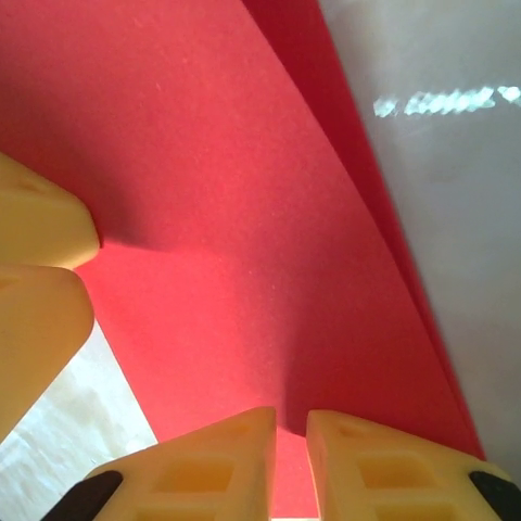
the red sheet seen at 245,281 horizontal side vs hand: Left.
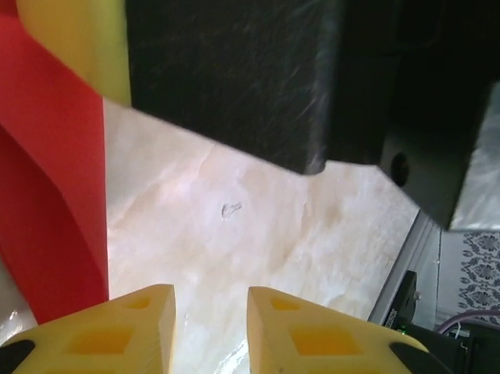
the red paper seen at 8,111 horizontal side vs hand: Left.
